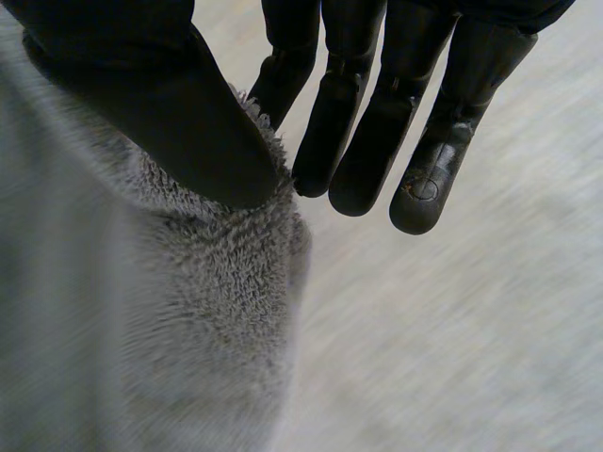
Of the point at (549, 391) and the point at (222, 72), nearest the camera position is the point at (549, 391).
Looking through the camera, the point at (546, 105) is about 546 millimetres away.
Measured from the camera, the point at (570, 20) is 552 millimetres away.
